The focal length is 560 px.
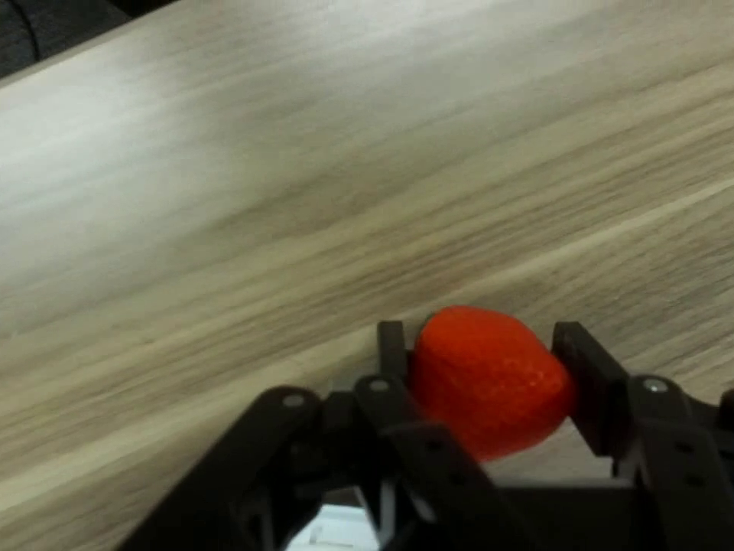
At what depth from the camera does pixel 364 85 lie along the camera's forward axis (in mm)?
186

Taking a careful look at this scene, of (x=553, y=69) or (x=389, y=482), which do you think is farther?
(x=553, y=69)

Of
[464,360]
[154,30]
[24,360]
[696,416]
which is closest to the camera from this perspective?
[696,416]

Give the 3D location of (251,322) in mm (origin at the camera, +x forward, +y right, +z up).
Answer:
(202, -41, -17)

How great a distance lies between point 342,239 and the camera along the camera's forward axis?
0.648ft

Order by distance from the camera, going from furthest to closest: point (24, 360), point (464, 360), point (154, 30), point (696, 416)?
point (24, 360) → point (154, 30) → point (464, 360) → point (696, 416)

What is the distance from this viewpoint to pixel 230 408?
209 mm

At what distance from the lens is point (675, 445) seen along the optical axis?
0.10 meters

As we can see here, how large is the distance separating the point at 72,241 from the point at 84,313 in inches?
0.99

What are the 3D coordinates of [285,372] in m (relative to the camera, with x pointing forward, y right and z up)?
(0.207, -0.030, -0.036)

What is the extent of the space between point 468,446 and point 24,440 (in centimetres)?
16.0

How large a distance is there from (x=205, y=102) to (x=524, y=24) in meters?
0.11

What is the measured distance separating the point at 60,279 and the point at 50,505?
0.287ft

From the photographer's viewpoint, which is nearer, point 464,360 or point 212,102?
point 464,360

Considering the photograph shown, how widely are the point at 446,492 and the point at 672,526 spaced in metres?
0.03

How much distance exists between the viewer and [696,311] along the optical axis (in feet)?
0.71

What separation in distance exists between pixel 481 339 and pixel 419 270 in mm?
49

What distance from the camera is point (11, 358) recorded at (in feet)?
0.65

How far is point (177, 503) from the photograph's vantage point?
0.292 ft

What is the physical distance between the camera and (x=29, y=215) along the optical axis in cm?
18.7

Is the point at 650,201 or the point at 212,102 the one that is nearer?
the point at 212,102

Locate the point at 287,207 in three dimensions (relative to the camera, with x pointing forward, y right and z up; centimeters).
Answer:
(19.4, -2.7, 2.4)

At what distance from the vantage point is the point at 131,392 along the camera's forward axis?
204 mm
